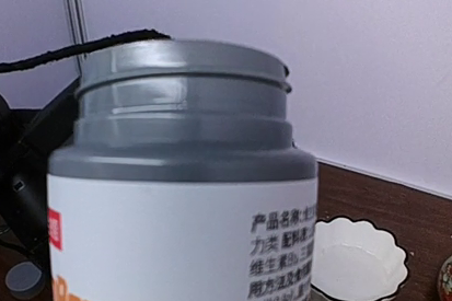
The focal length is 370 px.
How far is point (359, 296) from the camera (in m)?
0.372
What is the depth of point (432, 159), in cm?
51.9
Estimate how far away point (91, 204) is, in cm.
5.5
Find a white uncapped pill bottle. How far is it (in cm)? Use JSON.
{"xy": [182, 277], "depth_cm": 5.2}
